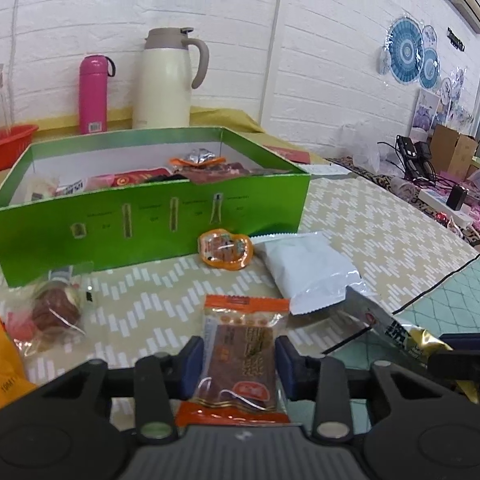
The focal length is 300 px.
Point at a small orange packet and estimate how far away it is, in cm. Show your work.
Position in the image: (226, 248)
Edge pixels: (198, 245), (253, 254)
Apparent size = sqrt((253 - 198)^2 + (254 - 245)^2) = 56 px
Physical size ≈ 4.7 cm
Depth = focal length * physical size / apparent size = 300 * 4.7 / 56 = 25.2 cm
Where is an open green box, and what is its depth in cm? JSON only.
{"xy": [139, 230], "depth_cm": 22.1}
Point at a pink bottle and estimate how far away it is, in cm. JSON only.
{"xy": [92, 94], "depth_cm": 48.7}
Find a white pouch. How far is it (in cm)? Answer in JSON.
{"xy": [307, 271], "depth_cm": 22.1}
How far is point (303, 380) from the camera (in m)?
0.098
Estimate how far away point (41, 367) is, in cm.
14.7
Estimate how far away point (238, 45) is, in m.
0.639
